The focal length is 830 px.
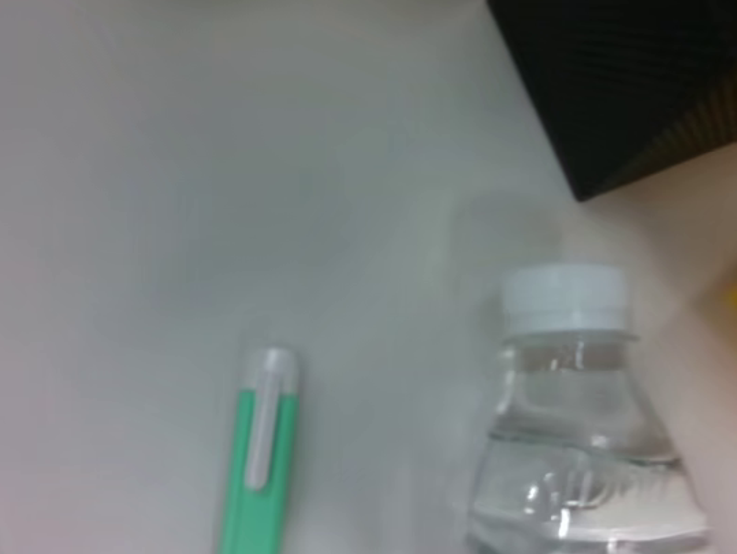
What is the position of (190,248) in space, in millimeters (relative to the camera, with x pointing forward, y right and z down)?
(239, -51, -8)

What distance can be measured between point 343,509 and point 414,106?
0.119 m

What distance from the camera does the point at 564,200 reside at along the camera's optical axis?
24.6 centimetres

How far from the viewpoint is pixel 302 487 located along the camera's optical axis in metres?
0.229

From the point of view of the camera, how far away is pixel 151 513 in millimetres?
226

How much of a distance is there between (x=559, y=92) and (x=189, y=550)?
15.9 cm

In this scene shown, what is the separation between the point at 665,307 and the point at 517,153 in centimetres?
6.3

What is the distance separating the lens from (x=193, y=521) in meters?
0.226

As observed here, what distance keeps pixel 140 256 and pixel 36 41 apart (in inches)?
2.82

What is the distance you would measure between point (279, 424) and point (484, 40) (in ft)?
0.428

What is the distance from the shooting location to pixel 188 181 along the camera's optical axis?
242 millimetres

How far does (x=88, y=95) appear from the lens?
0.804 feet

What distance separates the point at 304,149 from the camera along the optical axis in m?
0.245

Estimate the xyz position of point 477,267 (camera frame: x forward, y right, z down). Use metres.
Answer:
(0.242, 0.032, -0.003)

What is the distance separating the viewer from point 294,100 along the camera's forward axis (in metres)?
0.247

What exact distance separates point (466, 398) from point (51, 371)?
0.115 meters

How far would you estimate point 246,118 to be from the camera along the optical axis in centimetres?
24.6

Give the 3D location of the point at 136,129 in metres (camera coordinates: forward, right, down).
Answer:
(0.244, -0.067, -0.043)
